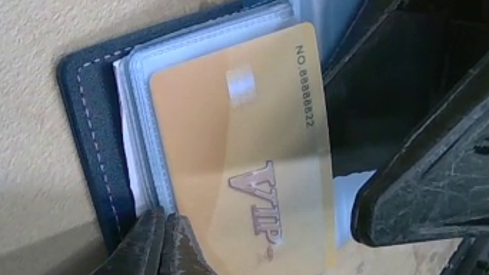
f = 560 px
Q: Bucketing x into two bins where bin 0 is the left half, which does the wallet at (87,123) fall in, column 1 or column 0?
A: column 0
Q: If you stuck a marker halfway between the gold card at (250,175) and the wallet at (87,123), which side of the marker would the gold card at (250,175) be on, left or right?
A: right
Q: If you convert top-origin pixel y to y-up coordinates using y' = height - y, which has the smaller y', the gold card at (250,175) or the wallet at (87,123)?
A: the gold card
